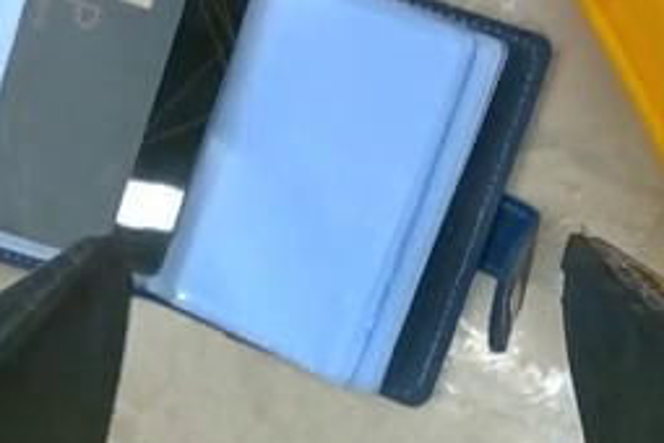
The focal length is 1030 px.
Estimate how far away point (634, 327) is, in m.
0.113
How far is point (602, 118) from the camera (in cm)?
25.8
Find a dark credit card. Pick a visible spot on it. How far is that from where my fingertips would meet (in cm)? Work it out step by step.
Where the fingertips would meet: pixel (341, 262), depth ≈ 14.9 cm
Dark credit card: pixel (131, 24), depth ≈ 26.2 cm
Forward = object depth − fingertip depth = 26.2 − 14.9 = 11.3 cm
Right of the fingertips ≈ -5.5 cm
Down from the fingertips ≈ -4.7 cm
Distance = √(forward² + right² + down²) = √(11.3² + (-5.5)² + (-4.7)²) = 13.4 cm
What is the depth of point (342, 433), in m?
0.281
